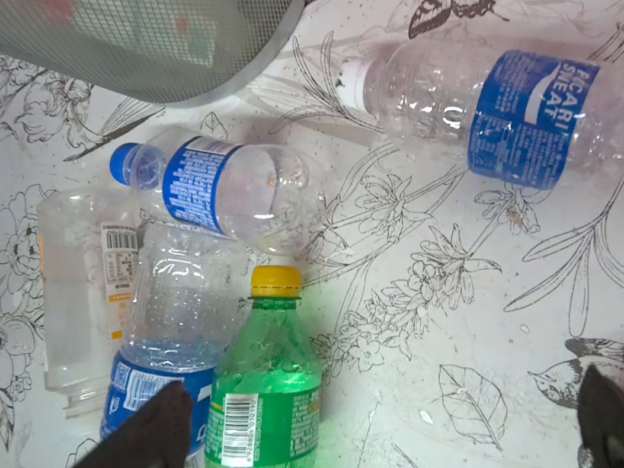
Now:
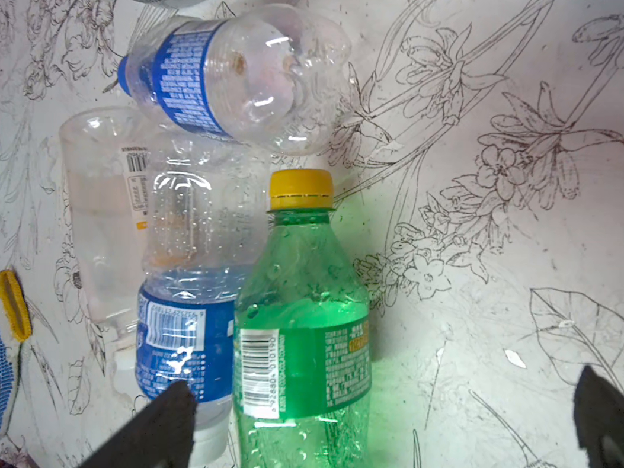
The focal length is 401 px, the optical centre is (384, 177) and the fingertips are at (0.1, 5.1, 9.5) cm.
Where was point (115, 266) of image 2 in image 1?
[83, 335]
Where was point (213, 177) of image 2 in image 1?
[205, 267]
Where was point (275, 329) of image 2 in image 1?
[256, 394]
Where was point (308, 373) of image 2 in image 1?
[278, 429]
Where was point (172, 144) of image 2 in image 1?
[169, 235]
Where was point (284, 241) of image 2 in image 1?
[263, 322]
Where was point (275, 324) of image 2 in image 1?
[256, 390]
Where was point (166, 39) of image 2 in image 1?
[178, 150]
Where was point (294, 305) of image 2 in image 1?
[271, 375]
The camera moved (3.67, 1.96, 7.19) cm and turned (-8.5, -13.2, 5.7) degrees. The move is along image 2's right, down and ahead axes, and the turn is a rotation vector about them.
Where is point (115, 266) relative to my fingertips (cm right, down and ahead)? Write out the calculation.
In image 1: (83, 335)
Lens distortion: small
With the camera's turn undone = (83, 335) rotated by (8.5, 13.2, -5.7) degrees = (229, 275)
Disparity in x = 229 - 115 = 114 px
Pixels from centre = 229 - 384 = -155 px
Depth = (focal length · move right - pixels from centre · move ahead) / disparity = (401 · 3.67 - (-155) · 7.19) / 114 = (1471.67 - (-1114.45)) / 114 = 2586.12 / 114 = 22.7 cm
Right of the camera ≈ -15.3 cm
Down from the camera ≈ 4.7 cm
From the fingertips = (right, down, depth) - fingertips = (-15.3, 4.7, 22.7) - (0.1, 5.1, 9.5) = (-15.4, -0.4, 13.2) cm
Between the fingers? no
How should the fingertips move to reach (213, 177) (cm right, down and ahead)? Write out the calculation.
In image 1: (205, 267)
Lens distortion: small
With the camera's turn undone = (205, 267) rotated by (8.5, 13.2, -5.7) degrees = (316, 213)
Disparity in x = 316 - 213 = 103 px
Pixels from centre = 316 - 384 = -68 px
Depth = (focal length · move right - pixels from centre · move ahead) / disparity = (401 · 3.67 - (-68) · 7.19) / 103 = (1471.67 - (-488.92)) / 103 = 1960.59 / 103 = 19.0 cm
Right of the camera = (x - centre x) · depth / focal length = (213 - 384) · 19.0 / 401 = -8.1 cm
Down from the camera = (y - centre y) · depth / focal length = (177 - 177) · 19.0 / 401 = 0.0 cm
From the fingertips = (right, down, depth) - fingertips = (-8.1, 0.0, 19.0) - (0.1, 5.1, 9.5) = (-8.2, -5.1, 9.5) cm
Between the fingers? no
